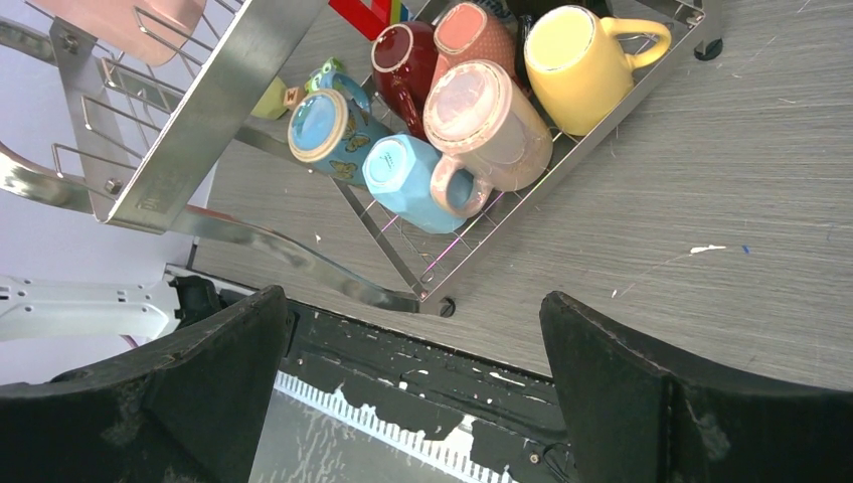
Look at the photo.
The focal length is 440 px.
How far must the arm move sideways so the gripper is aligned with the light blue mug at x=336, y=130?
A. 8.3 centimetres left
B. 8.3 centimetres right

A

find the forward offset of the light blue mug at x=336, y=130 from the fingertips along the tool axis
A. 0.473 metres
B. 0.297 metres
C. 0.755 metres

B

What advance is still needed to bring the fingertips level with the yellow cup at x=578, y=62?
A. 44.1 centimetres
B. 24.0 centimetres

B

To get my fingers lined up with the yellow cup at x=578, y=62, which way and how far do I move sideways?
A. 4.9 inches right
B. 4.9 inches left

A

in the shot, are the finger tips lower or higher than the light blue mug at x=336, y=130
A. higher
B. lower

B

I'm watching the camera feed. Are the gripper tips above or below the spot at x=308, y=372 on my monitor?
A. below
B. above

B

